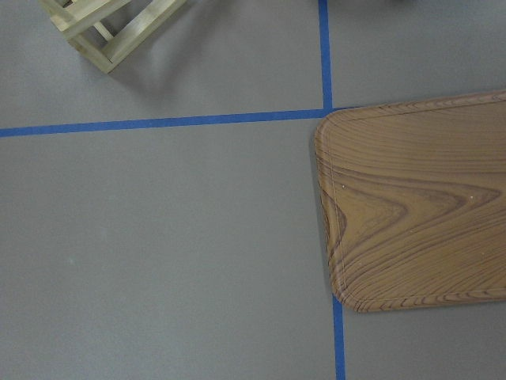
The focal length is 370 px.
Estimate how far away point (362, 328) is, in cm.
39.4
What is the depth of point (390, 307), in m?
0.383
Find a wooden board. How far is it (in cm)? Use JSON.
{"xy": [412, 173], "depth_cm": 38.7}
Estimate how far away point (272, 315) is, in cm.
40.4
